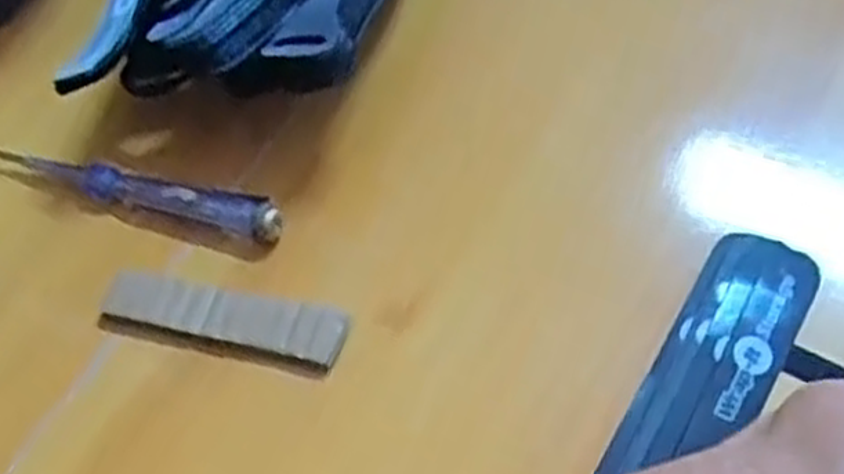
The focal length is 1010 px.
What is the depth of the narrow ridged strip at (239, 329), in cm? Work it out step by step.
Opposite edges: (109, 287), (344, 343)
Actual size ≈ 8.3 cm
Apparent size = √((344 − 109)² + (343 − 287)²) = 242 px
Distance = focal length × actual size / apparent size = 1010 × 8.3 / 242 = 34.6 cm
